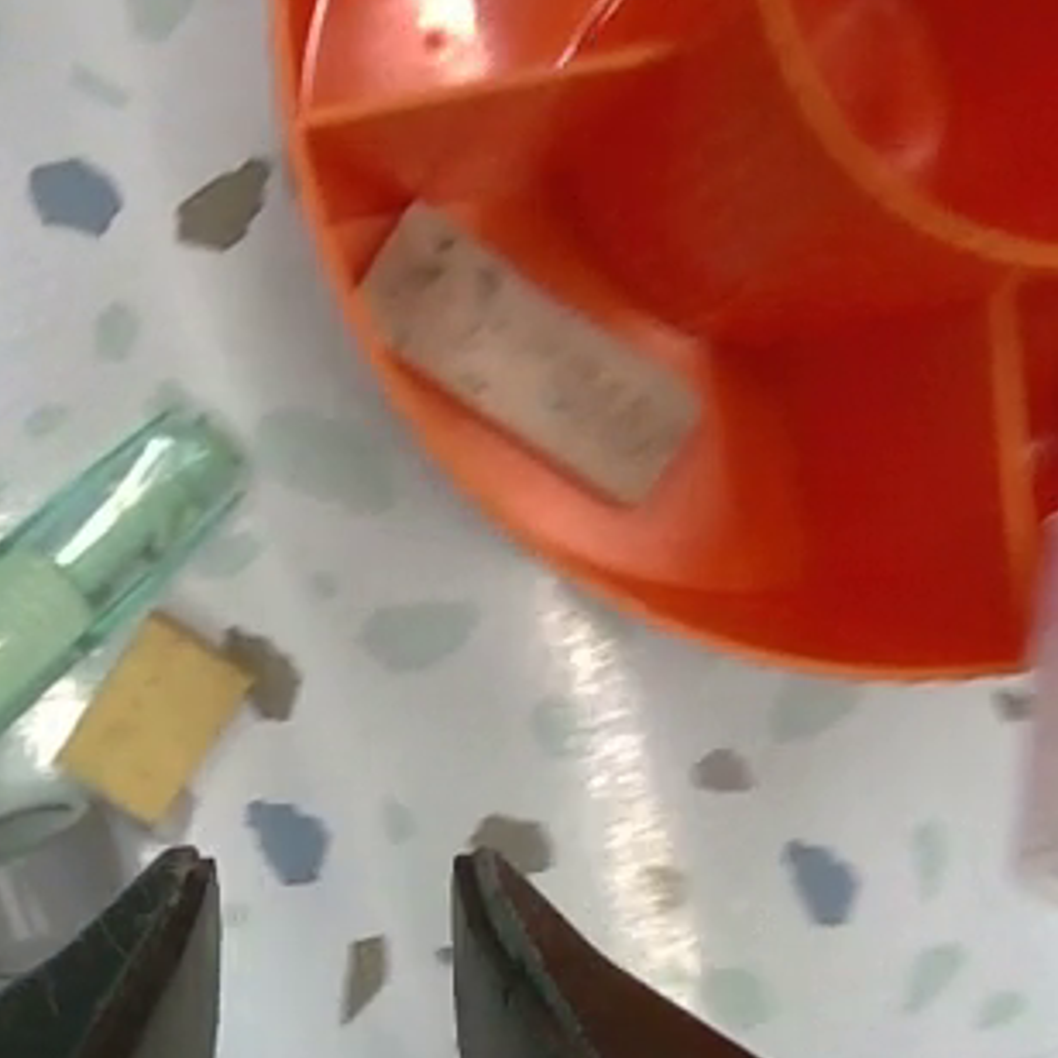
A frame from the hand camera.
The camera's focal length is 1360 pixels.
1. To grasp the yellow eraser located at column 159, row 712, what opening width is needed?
About 2.2 centimeters
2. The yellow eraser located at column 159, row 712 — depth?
About 23.8 centimeters
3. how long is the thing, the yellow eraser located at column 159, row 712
About 3.2 centimeters
